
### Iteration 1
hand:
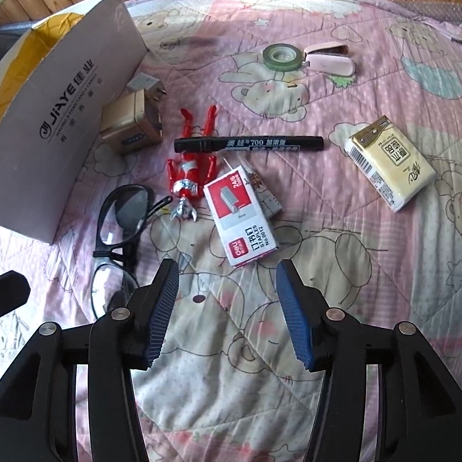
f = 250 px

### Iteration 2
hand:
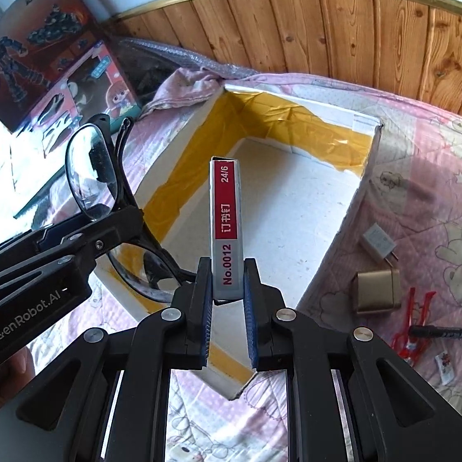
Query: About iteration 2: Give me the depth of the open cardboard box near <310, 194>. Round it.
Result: That's 35 cm.

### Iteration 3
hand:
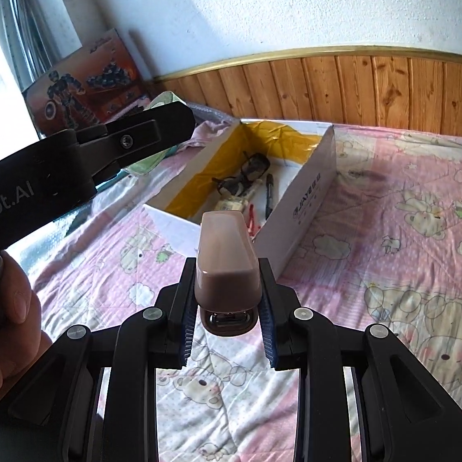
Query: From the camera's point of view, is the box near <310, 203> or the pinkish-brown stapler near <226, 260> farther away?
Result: That's the box.
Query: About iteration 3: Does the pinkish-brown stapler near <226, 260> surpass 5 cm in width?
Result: No.
